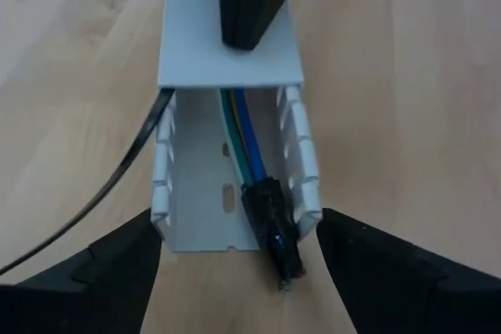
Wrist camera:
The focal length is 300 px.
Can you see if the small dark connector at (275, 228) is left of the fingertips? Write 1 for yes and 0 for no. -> 0
